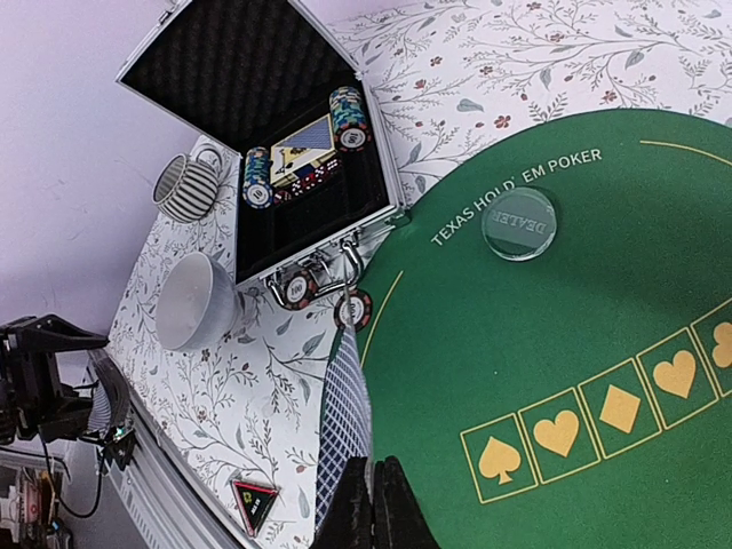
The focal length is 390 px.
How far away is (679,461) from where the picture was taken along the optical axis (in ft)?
0.563

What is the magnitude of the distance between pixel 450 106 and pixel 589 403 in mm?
309

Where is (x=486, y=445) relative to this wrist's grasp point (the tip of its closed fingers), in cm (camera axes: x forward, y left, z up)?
(15.4, -8.2, -6.9)

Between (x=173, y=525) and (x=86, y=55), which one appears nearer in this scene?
(x=173, y=525)

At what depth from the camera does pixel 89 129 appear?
57.9cm

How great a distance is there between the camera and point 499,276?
0.943 feet

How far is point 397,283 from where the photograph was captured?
33.5 cm

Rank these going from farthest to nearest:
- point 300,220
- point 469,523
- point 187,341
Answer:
1. point 300,220
2. point 187,341
3. point 469,523

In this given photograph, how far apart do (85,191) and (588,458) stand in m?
0.844

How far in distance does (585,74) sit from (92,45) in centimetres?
80.3

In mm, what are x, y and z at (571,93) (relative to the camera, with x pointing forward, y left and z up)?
(304, -190, 167)

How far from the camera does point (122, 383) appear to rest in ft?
0.794

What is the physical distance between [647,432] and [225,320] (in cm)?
39.3

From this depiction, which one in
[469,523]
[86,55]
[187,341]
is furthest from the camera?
[86,55]

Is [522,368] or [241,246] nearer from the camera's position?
[522,368]

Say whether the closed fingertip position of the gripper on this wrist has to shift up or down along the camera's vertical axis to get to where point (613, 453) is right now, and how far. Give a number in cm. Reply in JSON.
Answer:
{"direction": "down", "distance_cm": 6.5}

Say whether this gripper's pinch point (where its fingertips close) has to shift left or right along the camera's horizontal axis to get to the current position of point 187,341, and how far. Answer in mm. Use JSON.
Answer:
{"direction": "left", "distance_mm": 189}

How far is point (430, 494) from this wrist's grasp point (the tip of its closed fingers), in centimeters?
20.1

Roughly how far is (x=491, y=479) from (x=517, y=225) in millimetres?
189

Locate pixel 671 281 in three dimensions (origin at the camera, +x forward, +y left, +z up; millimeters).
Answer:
(213, -209, -7)

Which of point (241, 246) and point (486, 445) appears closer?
point (486, 445)

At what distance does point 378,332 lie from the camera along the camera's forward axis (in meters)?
0.328

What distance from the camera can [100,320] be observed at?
684mm

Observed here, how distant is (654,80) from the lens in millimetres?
259

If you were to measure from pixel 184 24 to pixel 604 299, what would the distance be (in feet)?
1.471

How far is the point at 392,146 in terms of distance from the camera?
39.9 cm

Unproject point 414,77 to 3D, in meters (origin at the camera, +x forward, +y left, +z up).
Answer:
(0.423, -0.055, 0.231)
